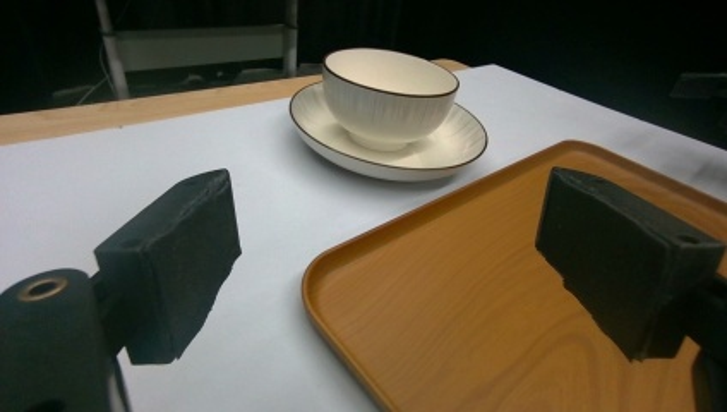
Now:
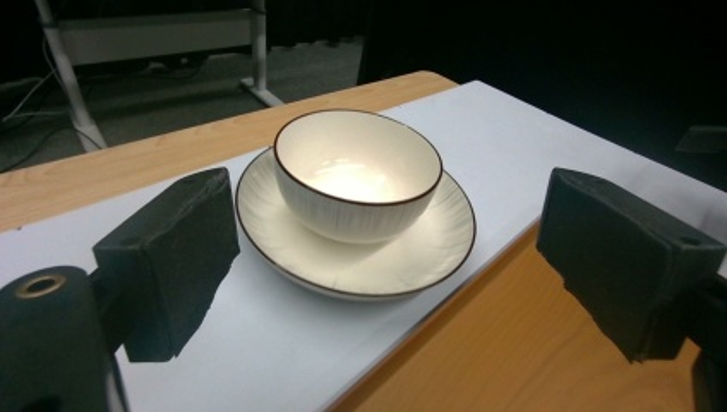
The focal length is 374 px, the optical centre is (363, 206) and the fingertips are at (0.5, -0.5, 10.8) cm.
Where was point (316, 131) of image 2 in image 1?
[355, 62]
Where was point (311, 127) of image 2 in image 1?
[353, 57]
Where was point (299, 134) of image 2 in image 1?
[342, 62]
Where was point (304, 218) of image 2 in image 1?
[346, 121]
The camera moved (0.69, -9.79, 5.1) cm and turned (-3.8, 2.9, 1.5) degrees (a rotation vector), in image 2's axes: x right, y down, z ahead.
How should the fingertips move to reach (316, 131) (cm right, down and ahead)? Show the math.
In image 1: (355, 62)
Lens distortion: small
Corrected for the turn = (355, 62) rotated by (3.8, -2.9, -1.5) degrees = (331, 33)
Parallax in y = 33 - 131 = -98 px
Pixels from centre = 33 - 206 = -173 px
Depth = (focal length · move down - pixels from centre · move ahead) / parallax = (374 · (-9.79) - (-173) · 5.1) / (-98) = (-3661.46 - (-882.3)) / (-98) = -2779.16 / (-98) = 28.4 cm
Right of the camera = (x - centre x) · depth / focal length = (316 - 363) · 28.4 / 374 = -3.6 cm
Down from the camera = (y - centre y) · depth / focal length = (131 - 206) · 28.4 / 374 = -5.7 cm
Offset = (right, down, depth) - fingertips = (-3.6, -5.7, 28.4) - (0.5, -0.5, 10.8) = (-4.1, -5.2, 17.6) cm
If I closed now, would that point be between the fingertips? no
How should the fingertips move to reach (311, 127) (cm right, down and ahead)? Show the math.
In image 1: (353, 57)
Lens distortion: small
Corrected for the turn = (353, 57) rotated by (3.8, -2.9, -1.5) degrees = (329, 28)
Parallax in y = 28 - 127 = -99 px
Pixels from centre = 28 - 206 = -178 px
Depth = (focal length · move down - pixels from centre · move ahead) / parallax = (374 · (-9.79) - (-178) · 5.1) / (-99) = (-3661.46 - (-907.8)) / (-99) = -2753.66 / (-99) = 27.8 cm
Right of the camera = (x - centre x) · depth / focal length = (311 - 363) · 27.8 / 374 = -3.9 cm
Down from the camera = (y - centre y) · depth / focal length = (127 - 206) · 27.8 / 374 = -5.9 cm
Offset = (right, down, depth) - fingertips = (-3.9, -5.9, 27.8) - (0.5, -0.5, 10.8) = (-4.4, -5.4, 17.0) cm
If I closed now, would that point be between the fingertips? no
